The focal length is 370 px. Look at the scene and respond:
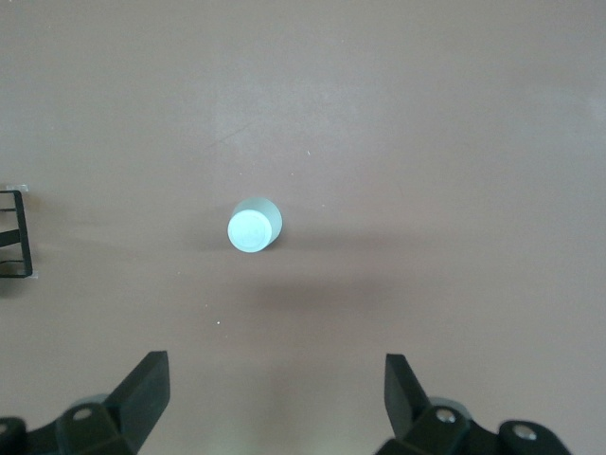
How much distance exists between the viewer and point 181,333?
583 mm

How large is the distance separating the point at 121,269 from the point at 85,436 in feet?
1.70

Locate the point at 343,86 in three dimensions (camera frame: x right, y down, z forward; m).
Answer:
(0.054, -0.203, 0.521)

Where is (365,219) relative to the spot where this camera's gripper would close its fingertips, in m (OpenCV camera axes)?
(0.102, -0.074, 0.392)

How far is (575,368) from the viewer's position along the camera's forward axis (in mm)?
606

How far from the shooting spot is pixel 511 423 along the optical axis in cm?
10.0

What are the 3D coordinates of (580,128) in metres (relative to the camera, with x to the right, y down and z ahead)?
(0.408, -0.149, 0.537)

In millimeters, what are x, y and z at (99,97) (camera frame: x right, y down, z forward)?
(-293, -188, 517)

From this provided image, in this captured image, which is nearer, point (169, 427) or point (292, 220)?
point (292, 220)

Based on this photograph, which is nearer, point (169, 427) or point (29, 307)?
point (29, 307)

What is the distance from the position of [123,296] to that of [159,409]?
1.602ft

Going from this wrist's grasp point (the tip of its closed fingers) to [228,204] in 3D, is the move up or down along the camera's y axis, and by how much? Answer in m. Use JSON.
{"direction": "up", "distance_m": 0.097}

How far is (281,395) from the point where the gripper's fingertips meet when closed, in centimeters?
49.3

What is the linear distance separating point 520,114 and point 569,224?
0.19 meters

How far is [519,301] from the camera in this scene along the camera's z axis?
583mm

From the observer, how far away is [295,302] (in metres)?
0.58

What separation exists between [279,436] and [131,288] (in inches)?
13.76

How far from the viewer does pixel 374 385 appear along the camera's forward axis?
60.5cm

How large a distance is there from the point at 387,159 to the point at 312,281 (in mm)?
216

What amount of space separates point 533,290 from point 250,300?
0.45 m

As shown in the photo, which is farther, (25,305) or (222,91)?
(25,305)

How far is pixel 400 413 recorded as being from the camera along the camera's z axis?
0.13 metres

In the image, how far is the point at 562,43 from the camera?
51.5 cm

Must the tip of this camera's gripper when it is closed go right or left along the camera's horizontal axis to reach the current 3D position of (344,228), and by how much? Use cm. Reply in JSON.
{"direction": "right", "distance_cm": 7.0}

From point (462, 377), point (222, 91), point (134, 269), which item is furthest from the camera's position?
point (462, 377)

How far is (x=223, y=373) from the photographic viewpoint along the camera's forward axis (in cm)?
59.7

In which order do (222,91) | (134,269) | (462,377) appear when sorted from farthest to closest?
1. (462,377)
2. (134,269)
3. (222,91)
